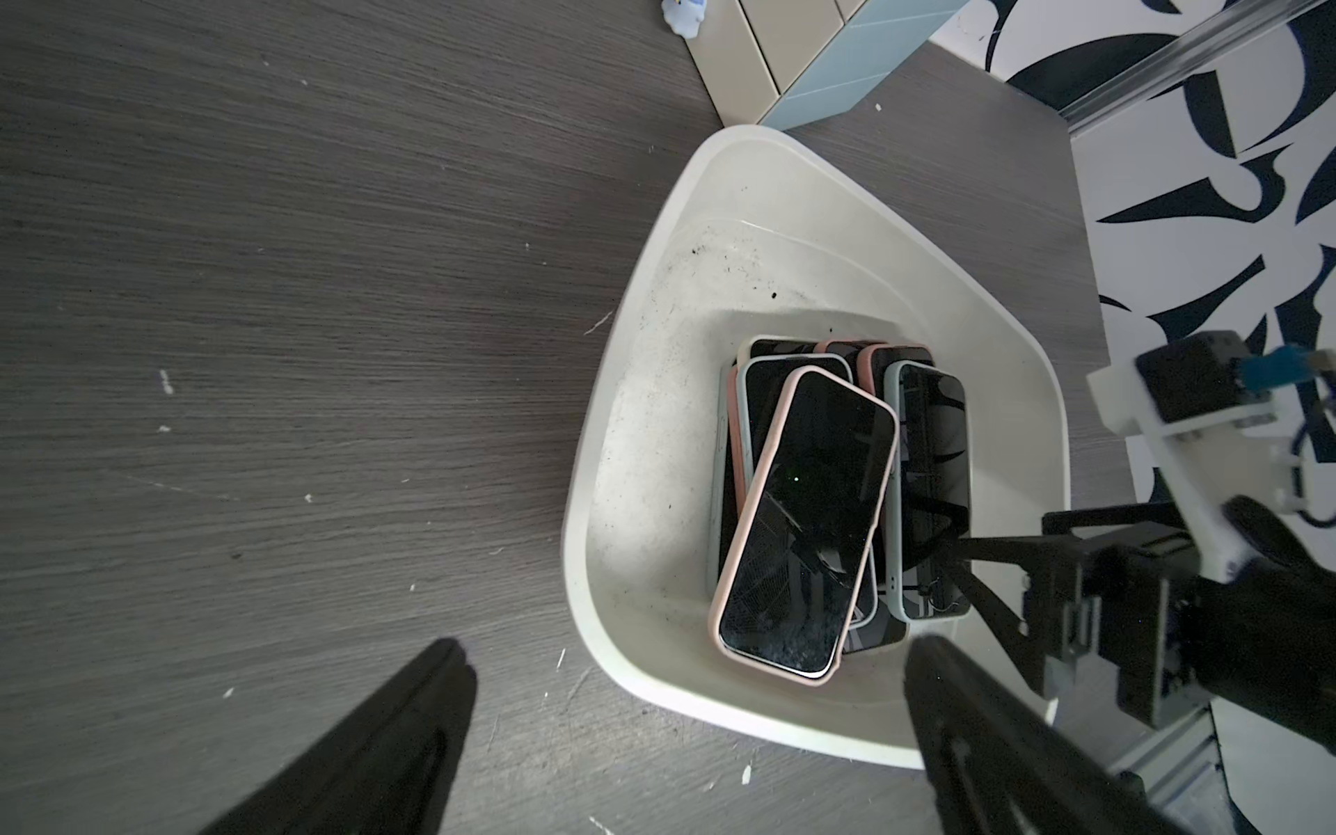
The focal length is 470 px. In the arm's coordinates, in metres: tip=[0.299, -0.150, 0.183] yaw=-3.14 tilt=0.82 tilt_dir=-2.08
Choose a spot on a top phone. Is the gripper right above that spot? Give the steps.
Top phone: pixel (801, 527)
Where the gripper would land: (564, 601)
Error right in the image ≈ 0.126 m
Error up in the image ≈ 0.024 m
Image right, in the arm's axes = (cos(yaw), sin(yaw)) = (cos(-3.14), sin(-3.14)) = (-1.000, -0.002)
Image up, in the arm's axes = (-sin(yaw), cos(yaw)) = (0.002, -1.000)
Move = error right · image right + error up · image up = 0.126 · (-1.000, -0.002) + 0.024 · (0.002, -1.000) = (-0.126, -0.024) m
Target = tip + move = (0.299, -0.150) + (-0.126, -0.024) = (0.173, -0.174) m
Length of the move = √((-0.126)² + (-0.024)²) = 0.128 m
Lined up (within 0.02 m)? 0.128 ≥ 0.02, so no
